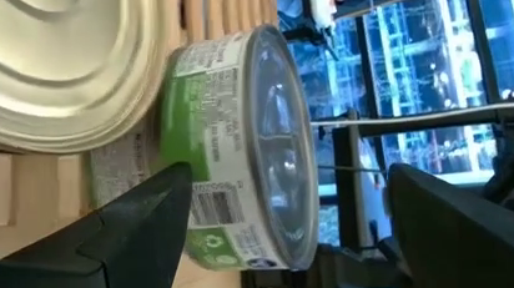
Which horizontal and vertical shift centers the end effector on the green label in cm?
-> 1.8 cm left and 0.1 cm up
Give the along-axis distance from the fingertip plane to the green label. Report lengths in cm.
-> 0.8 cm
